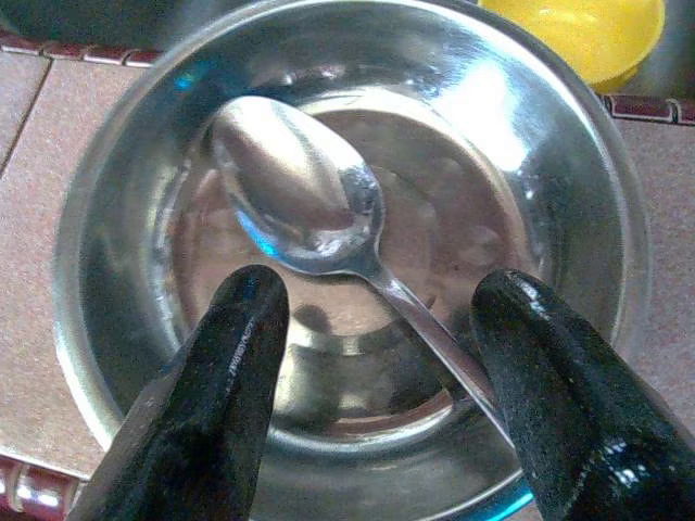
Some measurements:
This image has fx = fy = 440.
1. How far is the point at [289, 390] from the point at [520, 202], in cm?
9.4 cm
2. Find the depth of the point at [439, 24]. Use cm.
13.3 cm
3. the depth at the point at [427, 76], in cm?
14.6 cm
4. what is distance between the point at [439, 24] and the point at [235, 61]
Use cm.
6.5 cm
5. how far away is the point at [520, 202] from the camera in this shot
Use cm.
14.2 cm
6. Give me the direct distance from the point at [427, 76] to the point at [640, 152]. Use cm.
7.5 cm
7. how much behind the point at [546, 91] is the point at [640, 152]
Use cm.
2.0 cm
